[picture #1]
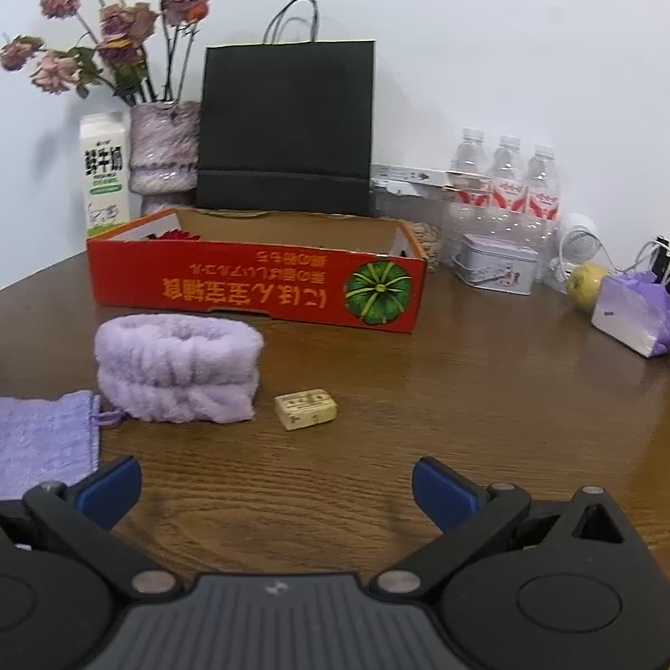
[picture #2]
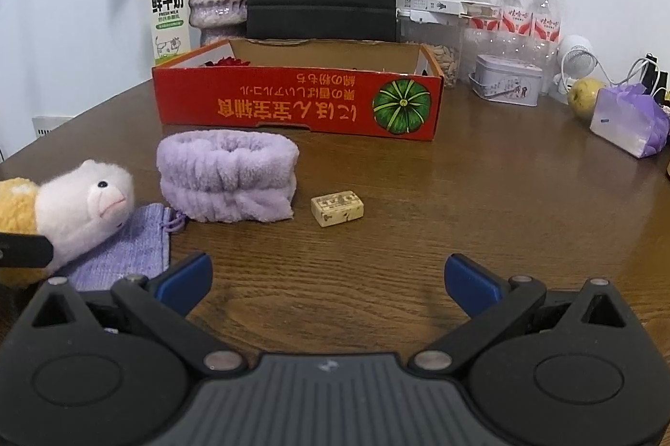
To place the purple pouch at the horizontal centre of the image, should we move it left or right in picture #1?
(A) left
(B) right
(B)
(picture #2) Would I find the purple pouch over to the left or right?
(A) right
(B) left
(A)
